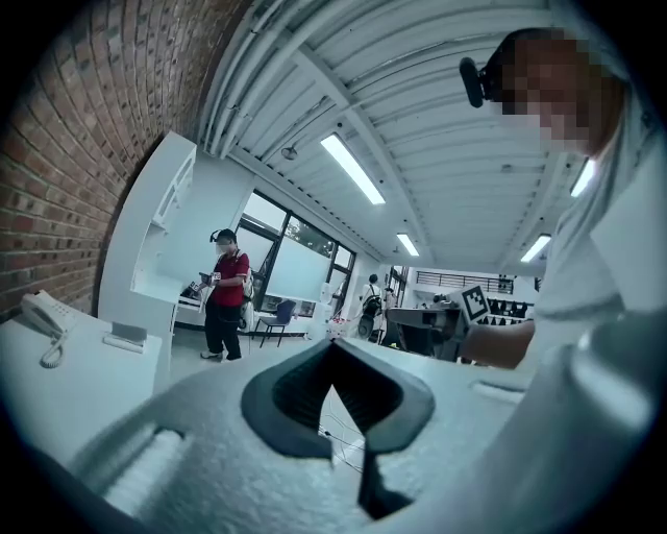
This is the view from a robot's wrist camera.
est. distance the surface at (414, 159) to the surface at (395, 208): 1.15 m
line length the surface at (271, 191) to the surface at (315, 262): 1.94 m
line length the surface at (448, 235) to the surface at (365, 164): 2.33 m
